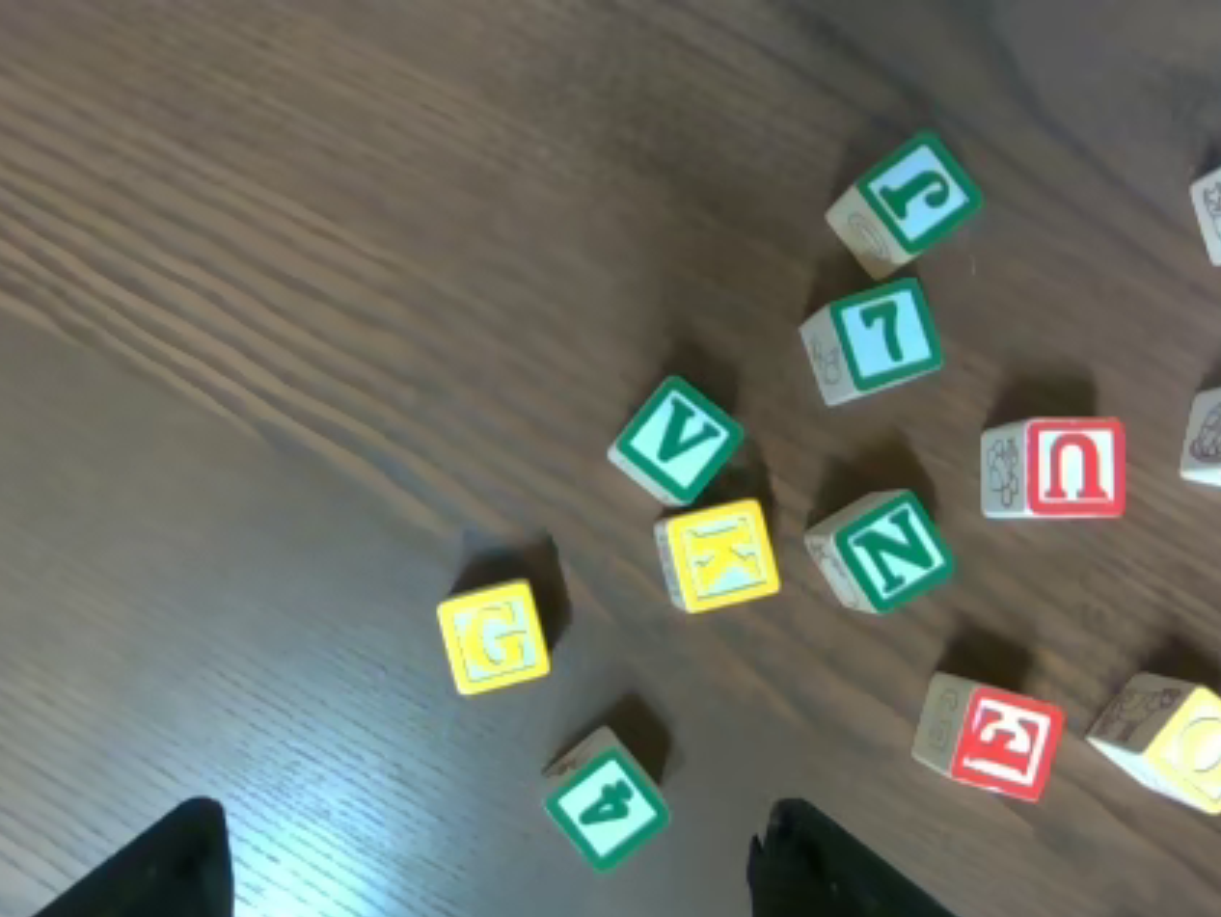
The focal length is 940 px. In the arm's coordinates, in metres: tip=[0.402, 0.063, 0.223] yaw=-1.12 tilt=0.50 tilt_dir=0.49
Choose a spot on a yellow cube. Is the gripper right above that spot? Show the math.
Yellow cube: at (487, 617)
Going straight down, the gripper lands at: (490, 656)
Error right in the picture: about -0.002 m
Error up in the picture: about 0.013 m
Picture right, in the arm's axes = (cos(yaw), sin(yaw)) = (cos(-1.12), sin(-1.12)) = (0.436, -0.900)
Picture up, in the arm's axes = (-sin(yaw), cos(yaw)) = (0.900, 0.436)
Move = error right * picture right + error up * picture up = -0.002 * (0.436, -0.900) + 0.013 * (0.900, 0.436) = (0.011, 0.007) m
New position = tip + move = (0.402, 0.063) + (0.011, 0.007) = (0.413, 0.070) m
Length of the move = sqrt(0.011^2 + 0.007^2) = 0.013 m
Lined up (within 0.02 m)? 0.013 < 0.02, so yes
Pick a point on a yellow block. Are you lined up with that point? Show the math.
Yellow block: at (1207, 753)
Going straight down, the gripper lands at: (490, 656)
Error right in the picture: about 0.221 m
Error up in the picture: about -0.026 m
Picture right, in the arm's axes = (cos(yaw), sin(yaw)) = (cos(-1.12), sin(-1.12)) = (0.436, -0.900)
Picture up, in the arm's axes = (-sin(yaw), cos(yaw)) = (0.900, 0.436)
Move = error right * picture right + error up * picture up = 0.221 * (0.436, -0.900) + (-0.026) * (0.900, 0.436) = (0.073, -0.210) m
New position = tip + move = (0.402, 0.063) + (0.073, -0.210) = (0.475, -0.147) m
Length of the move = sqrt(0.073^2 + (-0.210)^2) = 0.222 m
Lined up (within 0.02 m)? 0.222 >= 0.02, so no
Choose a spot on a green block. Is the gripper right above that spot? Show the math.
Green block: at (681, 438)
Going straight down, the gripper lands at: (490, 656)
Error right in the picture: about 0.059 m
Error up in the picture: about 0.069 m
Picture right, in the arm's axes = (cos(yaw), sin(yaw)) = (cos(-1.12), sin(-1.12)) = (0.436, -0.900)
Picture up, in the arm's axes = (-sin(yaw), cos(yaw)) = (0.900, 0.436)
Move = error right * picture right + error up * picture up = 0.059 * (0.436, -0.900) + 0.069 * (0.900, 0.436) = (0.088, -0.023) m
New position = tip + move = (0.402, 0.063) + (0.088, -0.023) = (0.490, 0.040) m
Length of the move = sqrt(0.088^2 + (-0.023)^2) = 0.091 m
Lined up (within 0.02 m)? 0.091 >= 0.02, so no
